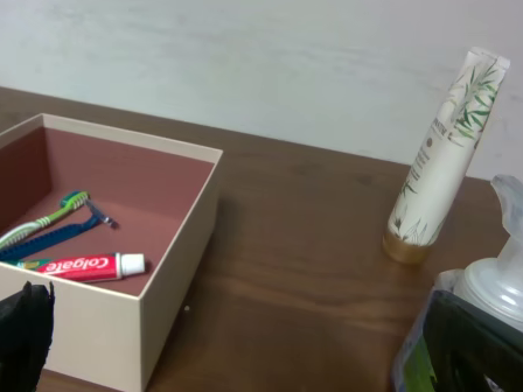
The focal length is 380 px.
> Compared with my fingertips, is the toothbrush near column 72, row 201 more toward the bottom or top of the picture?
The toothbrush near column 72, row 201 is nearer the top of the picture than the fingertips.
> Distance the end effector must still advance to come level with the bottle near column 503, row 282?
Roughly 7.5 cm.
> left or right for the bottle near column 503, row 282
I'm going with right.
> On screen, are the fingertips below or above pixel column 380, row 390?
In the image, the fingertips are above pixel column 380, row 390.
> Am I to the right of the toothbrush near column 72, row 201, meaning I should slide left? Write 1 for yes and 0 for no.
1
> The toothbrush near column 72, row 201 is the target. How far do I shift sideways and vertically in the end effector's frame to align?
Move 17.1 cm to the left and 11.0 cm down.
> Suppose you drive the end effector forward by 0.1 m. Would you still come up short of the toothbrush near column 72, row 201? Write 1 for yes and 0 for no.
1
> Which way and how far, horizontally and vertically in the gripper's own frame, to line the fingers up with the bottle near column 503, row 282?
The in-plane displacement from the gripper axis to the bottle near column 503, row 282 amounts to 13.0 cm to the right and 5.1 cm down.
